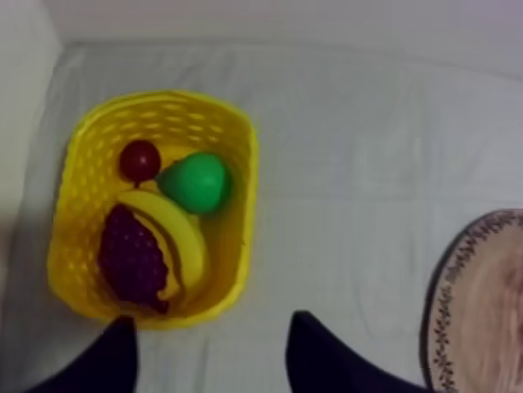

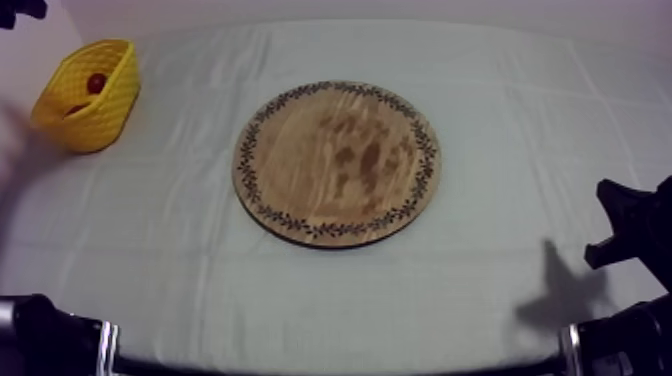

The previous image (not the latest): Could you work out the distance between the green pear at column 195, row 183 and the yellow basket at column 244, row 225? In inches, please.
3 in

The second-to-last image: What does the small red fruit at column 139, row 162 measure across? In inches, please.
2 in

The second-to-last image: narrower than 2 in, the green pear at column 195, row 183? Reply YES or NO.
NO

